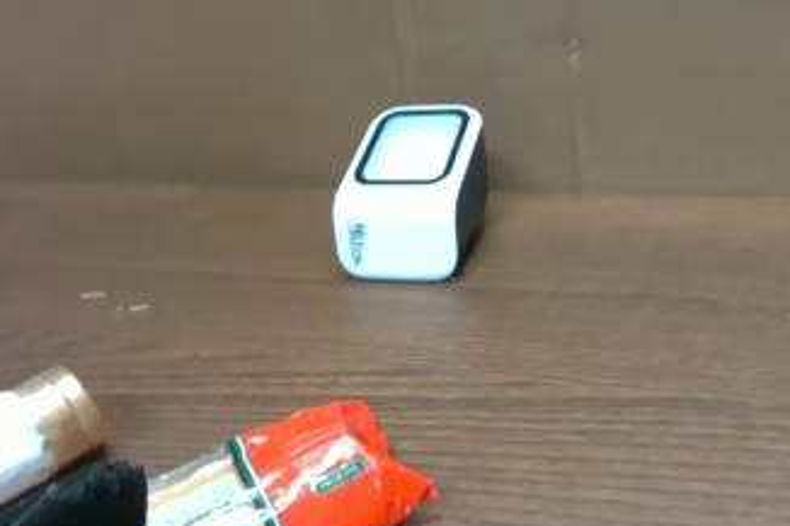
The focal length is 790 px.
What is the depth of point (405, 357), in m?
0.464
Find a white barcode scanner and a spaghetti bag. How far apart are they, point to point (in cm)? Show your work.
White barcode scanner: at (413, 185), depth ≈ 53.9 cm
Spaghetti bag: at (284, 500), depth ≈ 31.7 cm
Offset in the image plane ≈ 13.9 cm
Depth offset = 53.9 - 31.7 = 22.2 cm
Distance = √(offset in the image plane² + depth offset²) = √(13.9² + 22.2²) = 26.2 cm
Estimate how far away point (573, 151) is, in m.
0.651
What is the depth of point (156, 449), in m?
0.408
